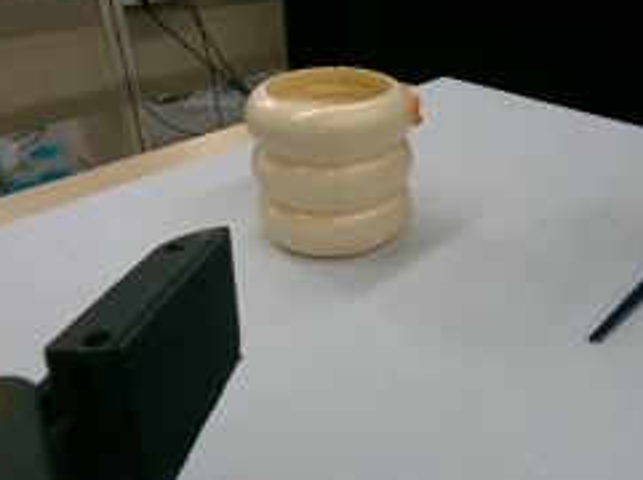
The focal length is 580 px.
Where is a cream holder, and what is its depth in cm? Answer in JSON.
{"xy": [332, 118], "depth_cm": 32.1}
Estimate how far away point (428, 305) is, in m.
0.330
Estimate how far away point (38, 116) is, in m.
1.489
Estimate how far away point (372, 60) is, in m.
1.480
